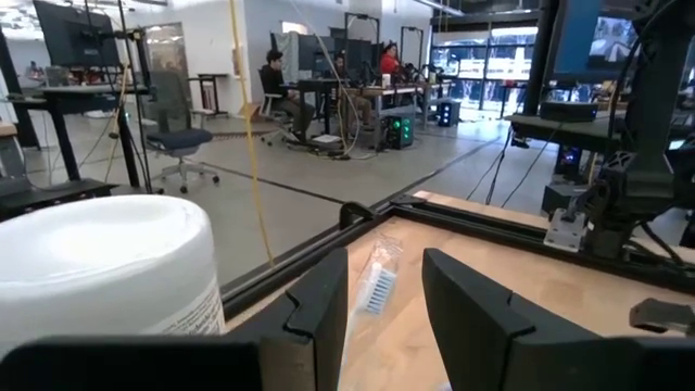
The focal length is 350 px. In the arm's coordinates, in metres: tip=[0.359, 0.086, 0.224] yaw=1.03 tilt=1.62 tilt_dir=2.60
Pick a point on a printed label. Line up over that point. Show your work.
Printed label: pixel (199, 318)
Where the gripper would land: (379, 311)
Offset right in the image ≈ -0.080 m
Offset up in the image ≈ 0.043 m
Image right, in the arm's axes = (cos(yaw), sin(yaw)) = (cos(1.03), sin(1.03)) = (0.515, 0.857)
Image up, in the arm's axes = (-sin(yaw), cos(yaw)) = (-0.857, 0.515)
Move = offset right × image right + offset up × image up = -0.080 × (0.515, 0.857) + 0.043 × (-0.857, 0.515) = (-0.078, -0.046) m
Target = tip + move = (0.359, 0.086) + (-0.078, -0.046) = (0.281, 0.040) m
Distance to move = √((-0.078)² + (-0.046)²) = 0.091 m
Lined up before the move (within 0.02 m)? 0.091 ≥ 0.02, so no
